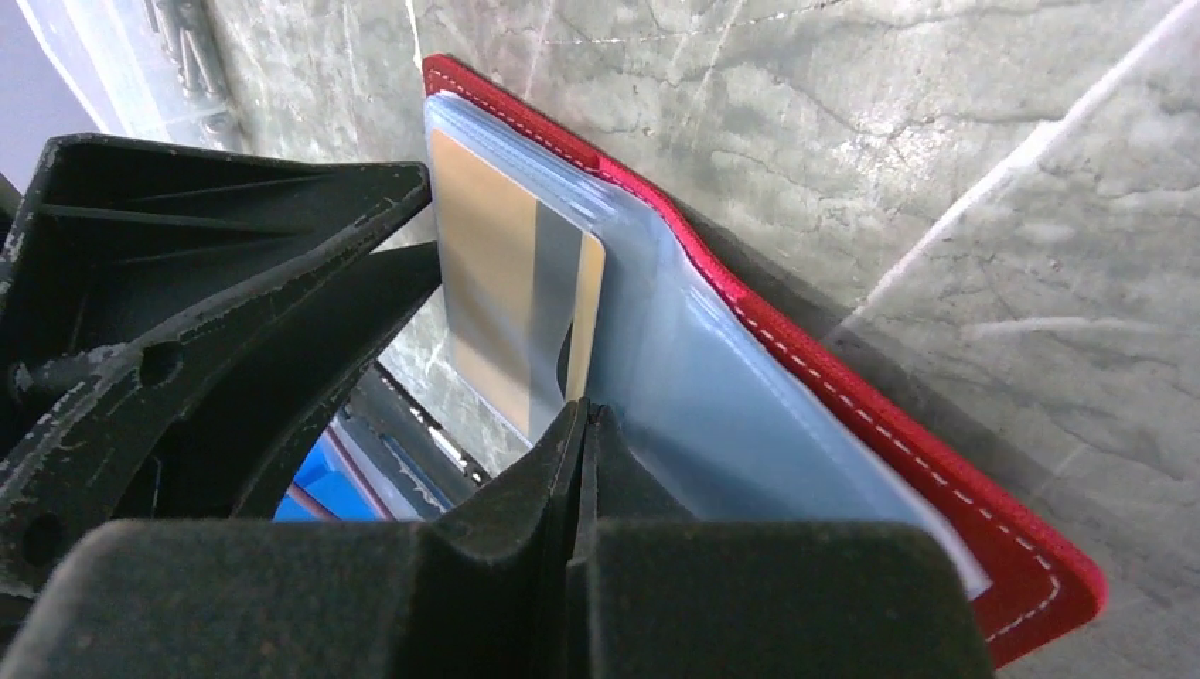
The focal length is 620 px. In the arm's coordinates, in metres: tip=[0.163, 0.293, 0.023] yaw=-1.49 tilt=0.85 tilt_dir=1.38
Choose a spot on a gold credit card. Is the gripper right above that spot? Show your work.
Gold credit card: pixel (522, 260)
Going straight down, the gripper lands at: (620, 392)
Error right in the image ≈ -0.018 m
Error up in the image ≈ 0.036 m
Image right, in the arm's axes = (cos(yaw), sin(yaw)) = (cos(-1.49), sin(-1.49)) = (0.081, -0.997)
Image up, in the arm's axes = (-sin(yaw), cos(yaw)) = (0.997, 0.081)
Move = error right × image right + error up × image up = -0.018 × (0.081, -0.997) + 0.036 × (0.997, 0.081) = (0.034, 0.021) m
Goal = tip + move = (0.163, 0.293) + (0.034, 0.021) = (0.197, 0.314) m
Length of the move = √(0.034² + 0.021²) = 0.040 m
Lined up (within 0.02 m)? 0.040 ≥ 0.02, so no
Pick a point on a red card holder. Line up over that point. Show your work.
Red card holder: pixel (1043, 597)
Going straight down, the gripper lands at: (620, 392)
Error right in the image ≈ 0.090 m
Error up in the image ≈ 0.024 m, after correcting for the viewing angle (in raw pixels, the point is below the landing spot)
Image right, in the arm's axes = (cos(yaw), sin(yaw)) = (cos(-1.49), sin(-1.49)) = (0.081, -0.997)
Image up, in the arm's axes = (-sin(yaw), cos(yaw)) = (0.997, 0.081)
Move = error right × image right + error up × image up = 0.090 × (0.081, -0.997) + 0.024 × (0.997, 0.081) = (0.031, -0.088) m
Goal = tip + move = (0.163, 0.293) + (0.031, -0.088) = (0.194, 0.205) m
Length of the move = √(0.031² + (-0.088)²) = 0.093 m
Lined up to begin with (within 0.02 m)? 0.093 ≥ 0.02, so no
